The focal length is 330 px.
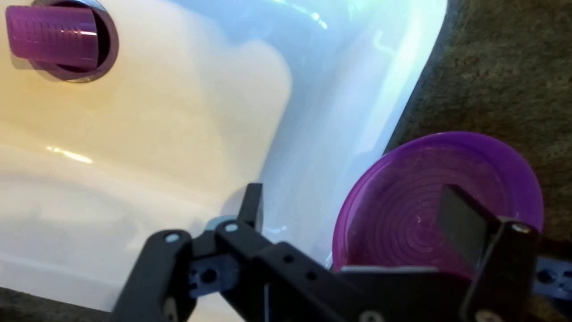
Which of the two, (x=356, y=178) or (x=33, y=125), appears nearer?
(x=356, y=178)

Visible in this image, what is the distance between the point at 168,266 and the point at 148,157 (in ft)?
1.394

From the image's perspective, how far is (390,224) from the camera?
12.19 inches

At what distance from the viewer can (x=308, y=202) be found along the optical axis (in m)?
0.438

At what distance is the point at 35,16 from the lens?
393mm

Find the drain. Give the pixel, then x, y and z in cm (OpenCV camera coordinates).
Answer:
[111,42], at (-23.2, -15.7, 43.1)

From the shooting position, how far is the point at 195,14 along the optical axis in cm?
43.5

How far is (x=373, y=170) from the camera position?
0.297 meters

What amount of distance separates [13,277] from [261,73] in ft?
1.148

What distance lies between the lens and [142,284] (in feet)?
0.286

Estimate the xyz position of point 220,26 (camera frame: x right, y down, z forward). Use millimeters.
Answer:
(-92, -184, 442)

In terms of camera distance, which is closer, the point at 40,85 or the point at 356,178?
the point at 356,178

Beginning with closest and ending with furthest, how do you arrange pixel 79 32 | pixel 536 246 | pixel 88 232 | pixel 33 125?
pixel 536 246, pixel 79 32, pixel 33 125, pixel 88 232

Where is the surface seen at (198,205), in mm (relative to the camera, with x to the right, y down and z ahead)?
(-139, 67, 506)

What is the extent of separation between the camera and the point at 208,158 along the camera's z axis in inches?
19.27

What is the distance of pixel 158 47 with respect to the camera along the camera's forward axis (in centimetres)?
44.2

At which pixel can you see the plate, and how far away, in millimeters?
(397, 210), 308 millimeters

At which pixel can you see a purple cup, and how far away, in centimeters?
(54, 36), 40.1 centimeters

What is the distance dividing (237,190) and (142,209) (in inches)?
5.78

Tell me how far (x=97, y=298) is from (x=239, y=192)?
0.810 ft
